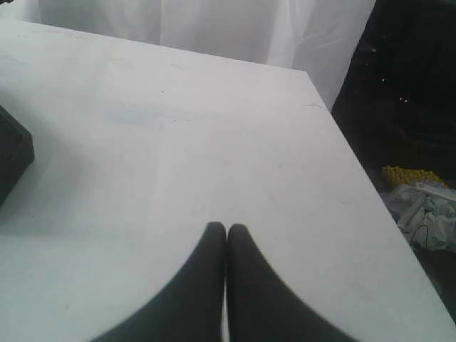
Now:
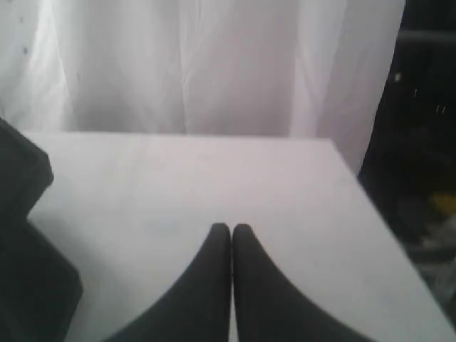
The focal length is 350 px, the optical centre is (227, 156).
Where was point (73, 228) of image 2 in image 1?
[28, 102]
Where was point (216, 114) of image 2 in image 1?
[194, 29]
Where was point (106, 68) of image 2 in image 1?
out of view
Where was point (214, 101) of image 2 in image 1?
[194, 14]
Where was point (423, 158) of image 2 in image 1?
[383, 134]
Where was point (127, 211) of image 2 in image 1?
[89, 96]
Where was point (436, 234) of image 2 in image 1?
[386, 199]
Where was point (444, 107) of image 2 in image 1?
[410, 87]
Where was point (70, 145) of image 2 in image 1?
[31, 34]
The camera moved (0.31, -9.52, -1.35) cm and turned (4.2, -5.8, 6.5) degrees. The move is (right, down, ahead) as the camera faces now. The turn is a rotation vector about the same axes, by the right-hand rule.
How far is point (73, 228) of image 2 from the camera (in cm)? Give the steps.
Same point in image 1: (28, 102)
Lens distortion: small
With the camera's turn undone = (28, 102) rotated by (-4.2, 5.8, -6.5) degrees = (70, 150)
Shift in y = 150 − 228 = -78 px
Pixels from centre = 150 − 156 = -6 px
Depth = (focal length × move down − pixels from centre × move ahead) / shift = (350 × (-9.52) − (-6) × (-1.35)) / (-78) = (-3332 − 8.1) / (-78) = -3340.1 / (-78) = 42.8 cm
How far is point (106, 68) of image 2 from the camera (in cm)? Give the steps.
Same point in image 1: out of view, so can't triangulate
Depth ≈ 62.5 cm
